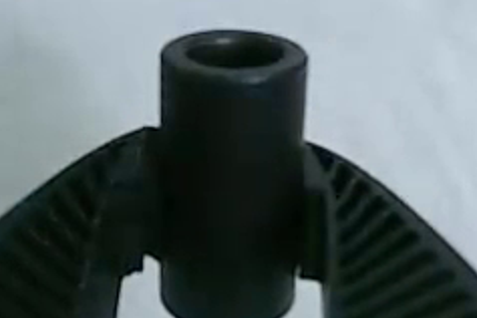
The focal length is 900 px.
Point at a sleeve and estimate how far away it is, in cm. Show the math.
Location: (230, 137)
Edge pixels: (158, 179), (309, 185)
Apparent size = √((309 − 158)² + (185 − 179)²) = 151 px
Physical size ≈ 2.2 cm
Distance = focal length × physical size ÷ apparent size = 900 × 2.2 ÷ 151 = 13.1 cm
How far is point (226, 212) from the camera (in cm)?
12.4
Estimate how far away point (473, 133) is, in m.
0.198
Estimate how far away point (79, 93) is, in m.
0.203
